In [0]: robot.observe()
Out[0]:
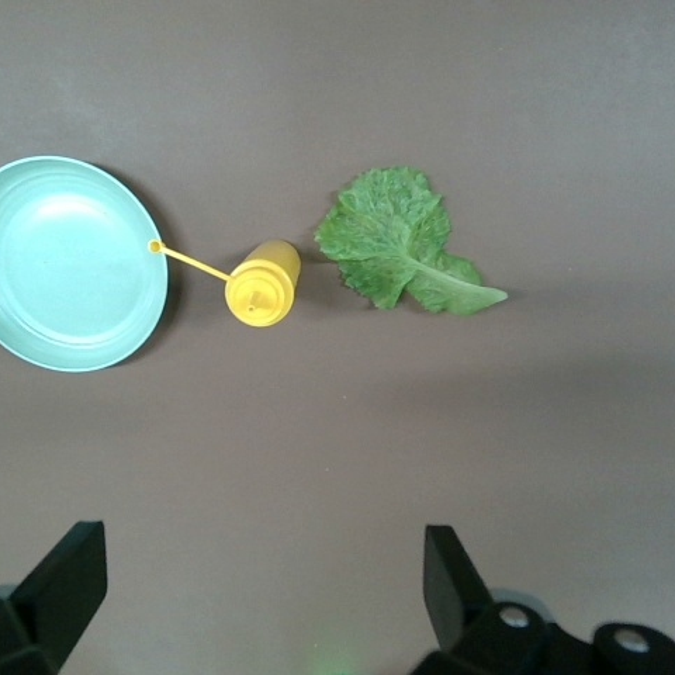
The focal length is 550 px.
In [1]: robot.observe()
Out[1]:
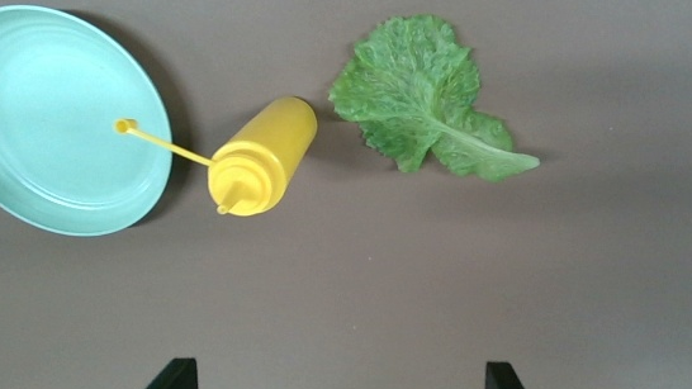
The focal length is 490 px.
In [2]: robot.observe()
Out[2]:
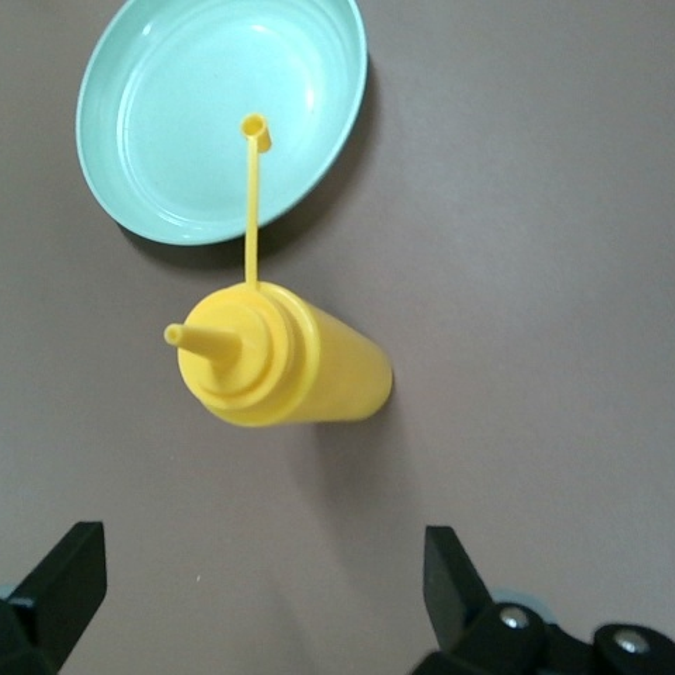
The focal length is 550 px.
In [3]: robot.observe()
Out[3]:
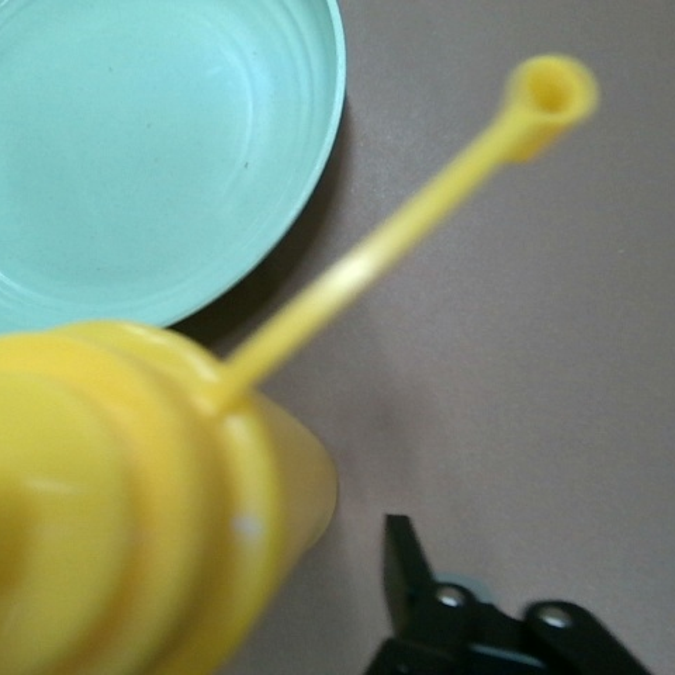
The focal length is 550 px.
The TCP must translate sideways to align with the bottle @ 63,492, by 1.6 centimetres left.
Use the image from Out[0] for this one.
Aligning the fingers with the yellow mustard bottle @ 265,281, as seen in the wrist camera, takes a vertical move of 7.4 centimetres up.
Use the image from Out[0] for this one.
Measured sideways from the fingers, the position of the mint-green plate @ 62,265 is 21.8 centimetres left.
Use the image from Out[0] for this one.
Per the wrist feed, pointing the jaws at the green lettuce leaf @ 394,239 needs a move up.
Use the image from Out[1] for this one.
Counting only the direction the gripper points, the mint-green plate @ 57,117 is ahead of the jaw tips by 27.9 centimetres.
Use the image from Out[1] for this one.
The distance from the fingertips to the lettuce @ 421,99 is 26.5 centimetres.
